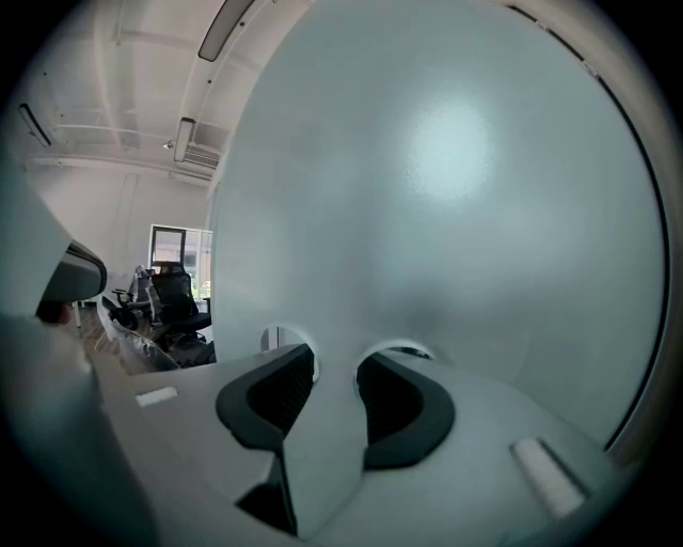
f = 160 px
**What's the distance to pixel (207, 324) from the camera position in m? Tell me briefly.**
It's 1.2 meters away.

